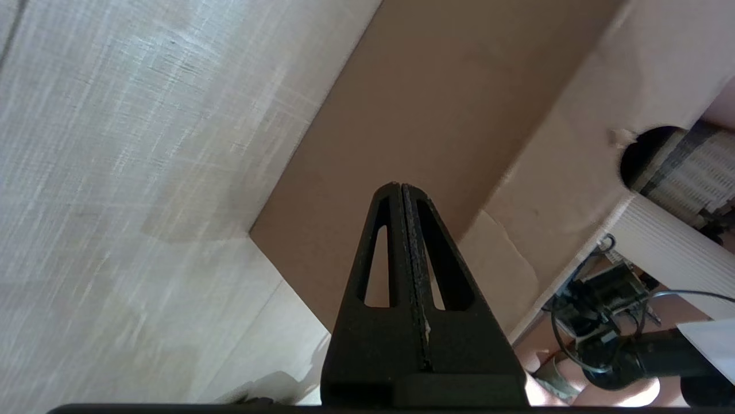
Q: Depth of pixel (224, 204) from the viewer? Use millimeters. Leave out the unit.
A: 197
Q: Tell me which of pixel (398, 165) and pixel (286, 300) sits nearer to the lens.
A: pixel (398, 165)
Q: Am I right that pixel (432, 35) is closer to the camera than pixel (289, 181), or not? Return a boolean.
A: true
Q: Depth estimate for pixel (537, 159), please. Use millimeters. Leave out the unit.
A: 138
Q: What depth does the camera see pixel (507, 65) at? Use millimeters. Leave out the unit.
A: 143
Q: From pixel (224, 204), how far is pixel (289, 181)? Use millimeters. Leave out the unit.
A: 36
